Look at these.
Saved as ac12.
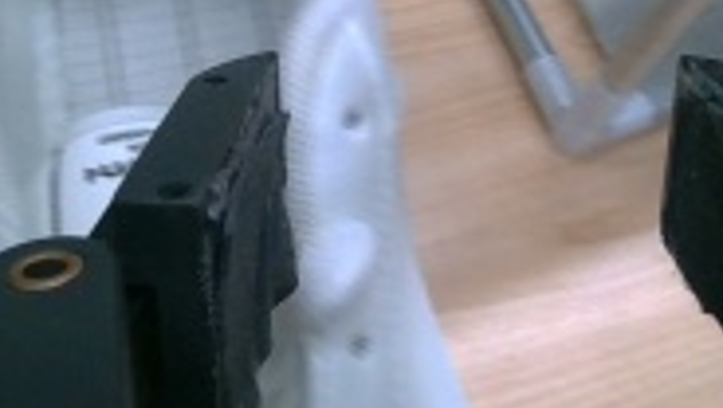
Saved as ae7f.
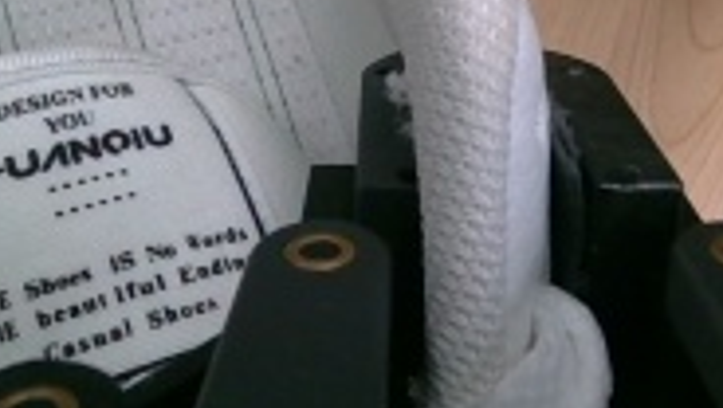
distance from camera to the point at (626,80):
0.193 m.
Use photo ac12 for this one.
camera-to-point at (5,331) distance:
0.066 m.
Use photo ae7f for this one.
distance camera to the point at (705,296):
0.067 m.
